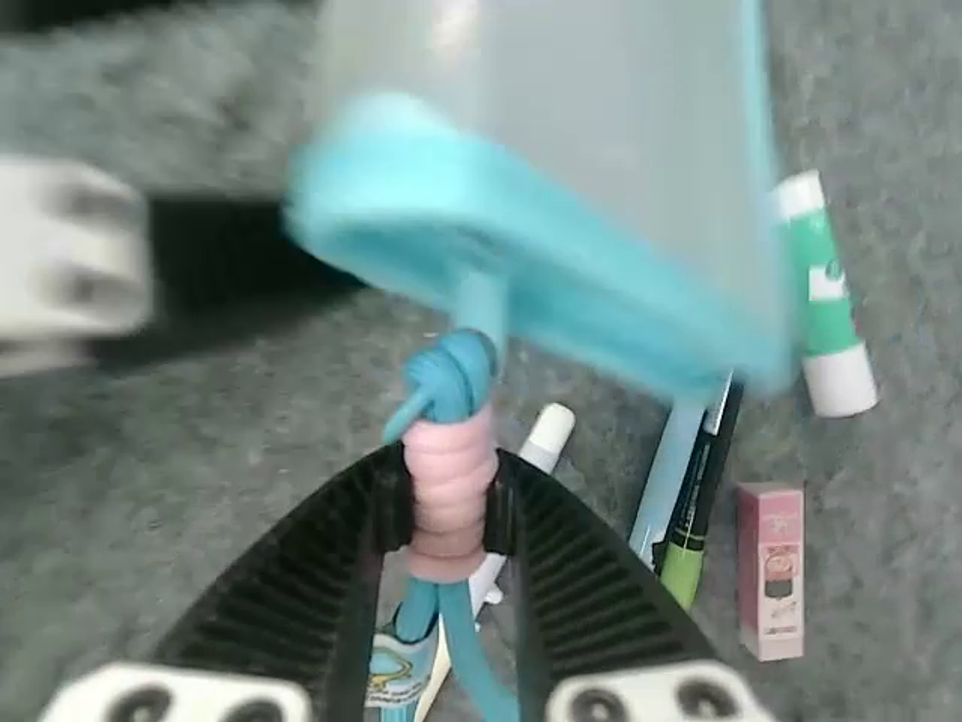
How big is the pink eraser along its longest side? (Unit: cm) Number only.
Answer: 5.9
Depth estimate for the pink eraser, please. (Unit: cm) Number only.
Answer: 22.7
